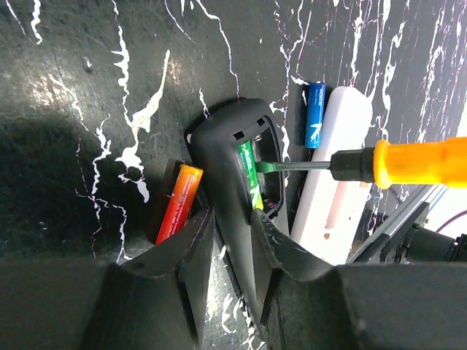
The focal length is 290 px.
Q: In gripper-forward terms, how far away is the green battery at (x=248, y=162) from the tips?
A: Estimated 1.2 cm.
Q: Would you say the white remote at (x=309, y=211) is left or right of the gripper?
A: I'm going with right.
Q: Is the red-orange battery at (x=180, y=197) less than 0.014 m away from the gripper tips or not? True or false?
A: False
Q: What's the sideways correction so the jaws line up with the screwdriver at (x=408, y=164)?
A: Maybe 6.5 cm right.
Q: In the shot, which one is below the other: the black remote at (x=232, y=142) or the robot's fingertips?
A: The robot's fingertips appear below the black remote at (x=232, y=142) in the shot.
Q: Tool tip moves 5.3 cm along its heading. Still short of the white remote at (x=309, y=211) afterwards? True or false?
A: False
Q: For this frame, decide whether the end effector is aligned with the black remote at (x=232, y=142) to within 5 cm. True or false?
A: True
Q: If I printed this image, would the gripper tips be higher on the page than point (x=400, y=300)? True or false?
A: True.
